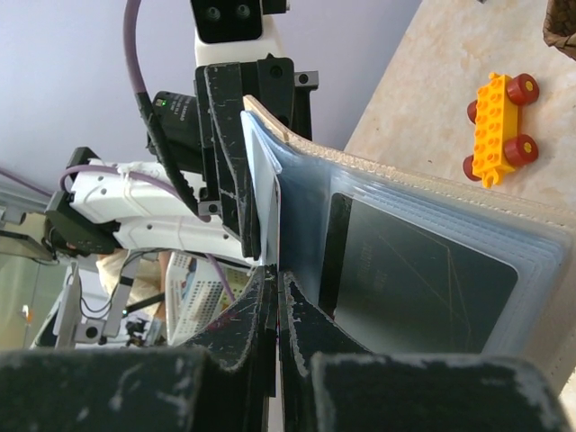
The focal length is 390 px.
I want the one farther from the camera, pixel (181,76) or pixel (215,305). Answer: pixel (215,305)
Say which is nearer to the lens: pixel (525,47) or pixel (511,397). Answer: pixel (511,397)
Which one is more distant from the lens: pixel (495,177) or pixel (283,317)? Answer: pixel (495,177)
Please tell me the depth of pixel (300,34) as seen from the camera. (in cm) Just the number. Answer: 68.0
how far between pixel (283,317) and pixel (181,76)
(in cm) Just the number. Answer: 68.7
